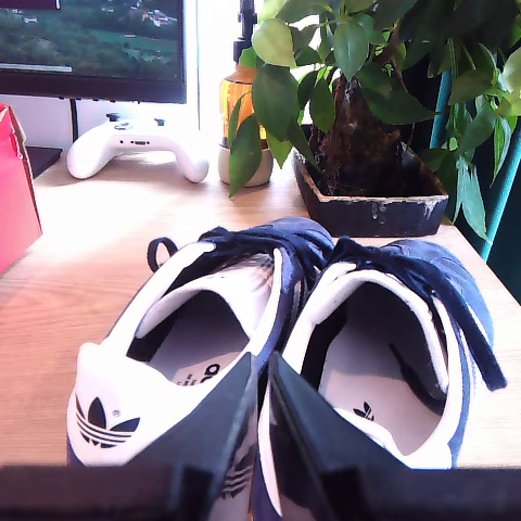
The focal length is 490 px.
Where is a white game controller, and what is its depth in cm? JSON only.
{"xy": [135, 147], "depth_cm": 56.5}
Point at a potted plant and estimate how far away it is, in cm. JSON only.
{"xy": [368, 130], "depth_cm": 45.8}
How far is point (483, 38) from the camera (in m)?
0.375
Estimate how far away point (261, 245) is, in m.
0.250
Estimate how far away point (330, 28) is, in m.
0.381
